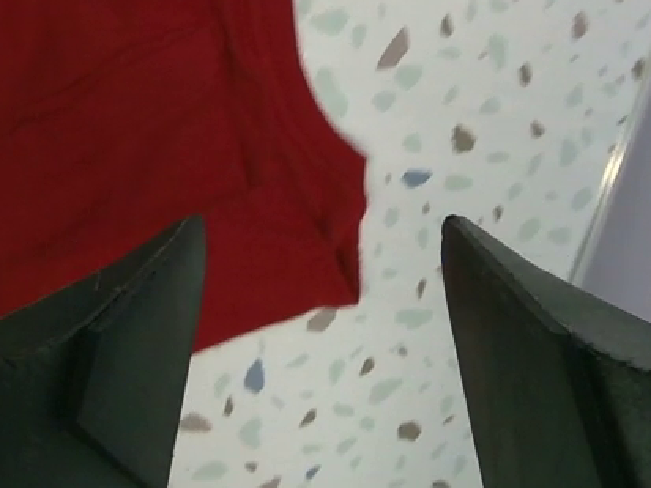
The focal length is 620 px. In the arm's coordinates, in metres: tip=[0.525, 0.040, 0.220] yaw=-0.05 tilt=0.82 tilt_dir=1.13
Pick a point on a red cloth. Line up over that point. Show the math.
Red cloth: pixel (65, 76)
Spot straight below the gripper: (188, 143)
Offset right in the image: about -0.058 m
Offset up in the image: about 0.036 m
Image right, in the arm's axes = (cos(yaw), sin(yaw)) = (cos(-0.05), sin(-0.05)) = (0.999, -0.050)
Image up, in the arm's axes = (-sin(yaw), cos(yaw)) = (0.050, 0.999)
Move = offset right * image right + offset up * image up = -0.058 * (0.999, -0.050) + 0.036 * (0.050, 0.999) = (-0.056, 0.039) m
Target = tip + move = (0.525, 0.040) + (-0.056, 0.039) = (0.469, 0.079) m
Distance to move = sqrt((-0.056)^2 + 0.039^2) = 0.068 m
Already lined up (within 0.02 m)? 0.068 >= 0.02, so no
